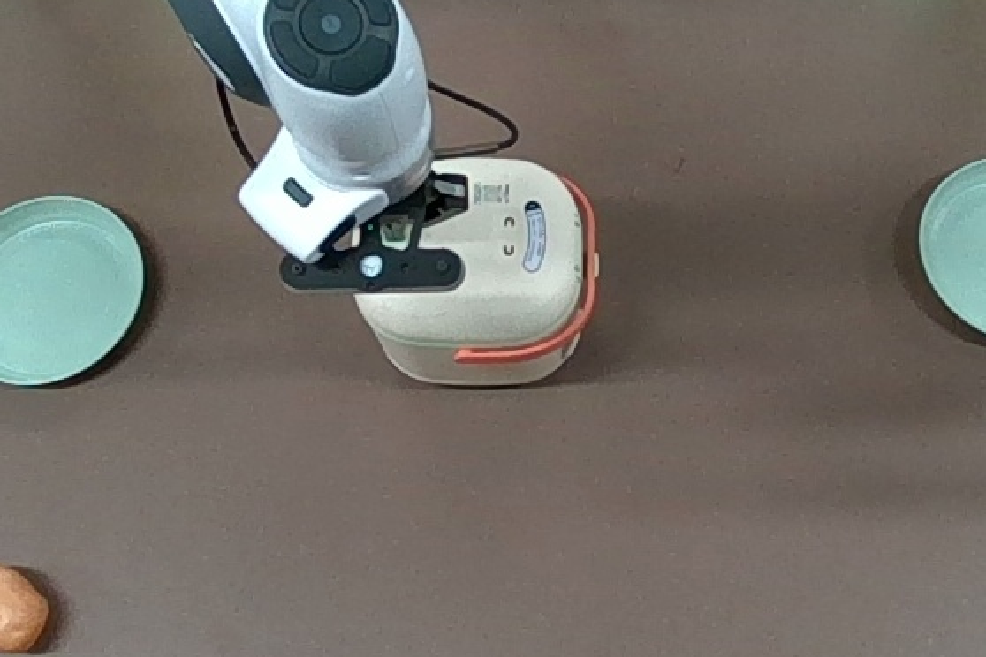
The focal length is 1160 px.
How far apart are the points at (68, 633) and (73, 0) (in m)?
0.687
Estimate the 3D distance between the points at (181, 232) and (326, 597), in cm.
40.1
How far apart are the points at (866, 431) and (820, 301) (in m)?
0.137
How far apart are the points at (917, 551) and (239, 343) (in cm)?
66.9
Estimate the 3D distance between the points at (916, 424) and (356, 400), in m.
0.529
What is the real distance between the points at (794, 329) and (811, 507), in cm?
17.5
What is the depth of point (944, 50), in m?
1.243
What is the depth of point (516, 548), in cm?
106.2
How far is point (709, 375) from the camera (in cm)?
111.8
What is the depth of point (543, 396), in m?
1.110
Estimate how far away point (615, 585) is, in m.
1.048
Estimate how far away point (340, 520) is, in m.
1.079
